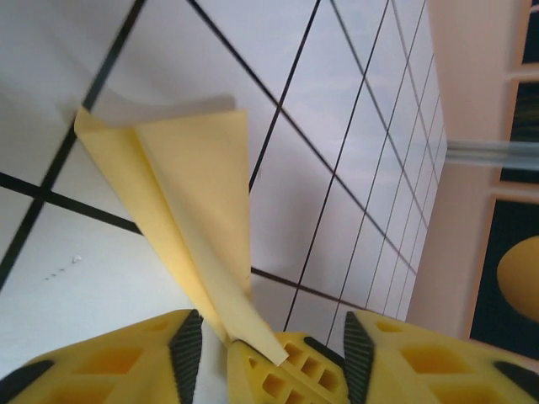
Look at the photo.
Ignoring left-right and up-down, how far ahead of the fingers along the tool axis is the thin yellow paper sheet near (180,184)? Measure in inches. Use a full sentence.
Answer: The axial distance from the jaws to the thin yellow paper sheet near (180,184) is 2.9 inches.
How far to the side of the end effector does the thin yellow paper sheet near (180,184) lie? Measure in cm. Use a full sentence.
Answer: Seen from the wrist camera, the thin yellow paper sheet near (180,184) is offset from the fingertips by 4.2 centimeters to the left.
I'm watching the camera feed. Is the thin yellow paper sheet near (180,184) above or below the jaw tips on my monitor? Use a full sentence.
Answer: The thin yellow paper sheet near (180,184) appears above the jaw tips in the picture.
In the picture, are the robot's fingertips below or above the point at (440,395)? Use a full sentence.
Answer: In the picture, the robot's fingertips are above the point at (440,395).
